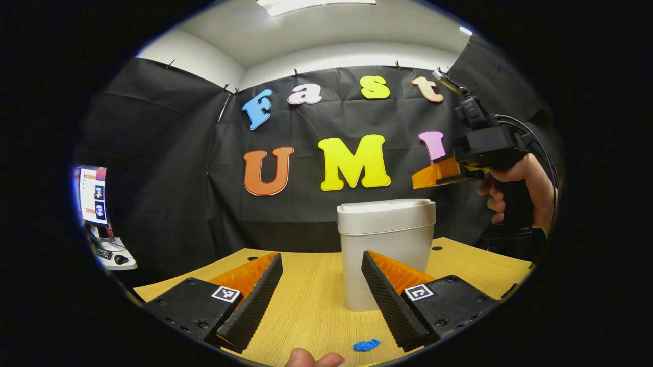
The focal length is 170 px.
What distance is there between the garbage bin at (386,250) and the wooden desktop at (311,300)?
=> 25.6 cm.
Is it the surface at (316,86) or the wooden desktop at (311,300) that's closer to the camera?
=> The wooden desktop at (311,300).
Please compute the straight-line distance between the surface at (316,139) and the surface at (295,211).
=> 41.5 cm.
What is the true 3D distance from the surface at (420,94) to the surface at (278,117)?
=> 87.5 cm.
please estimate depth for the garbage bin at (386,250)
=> 23.3 cm.
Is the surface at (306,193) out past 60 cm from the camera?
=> Yep.
